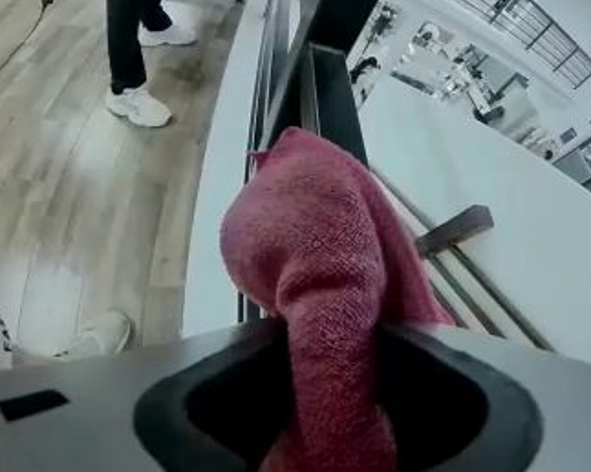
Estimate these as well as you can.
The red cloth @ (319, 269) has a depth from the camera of 0.3 feet.
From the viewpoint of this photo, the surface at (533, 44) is 12.0 feet away.
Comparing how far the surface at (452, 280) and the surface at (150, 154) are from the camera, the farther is the surface at (452, 280).
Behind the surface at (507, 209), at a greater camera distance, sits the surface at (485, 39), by 7.1 feet.
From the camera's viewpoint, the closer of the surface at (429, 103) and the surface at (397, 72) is the surface at (429, 103).
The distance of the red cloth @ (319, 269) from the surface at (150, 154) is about 3.7 feet.
